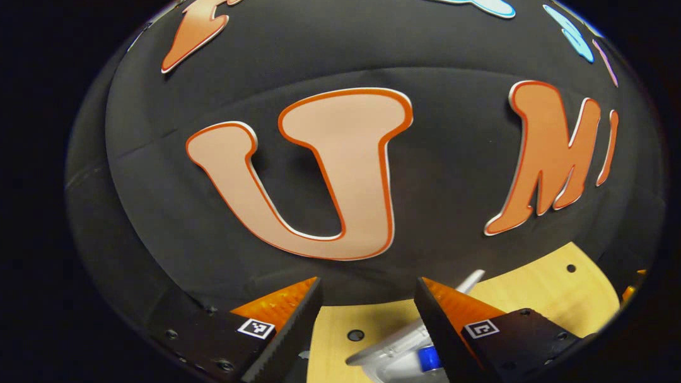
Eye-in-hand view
Query: what is distance of pixel <210, 131> to the camera
Result: 9.5 inches
Query: What's the depth to pixel <215, 90>?
Result: 8.4 inches
Query: Need to know the nearer one: pixel <458, 82> or pixel <402, 257>.
Result: pixel <458, 82>
Query: Can you tell how far pixel <273, 142> is from the camera?
Result: 9.9 inches
Query: what is distance between pixel <215, 90> and pixel <210, 131>
Result: 2.7 inches
Query: Is pixel <452, 274> out past 6.9 inches from the camera? Answer yes or no.
Result: yes
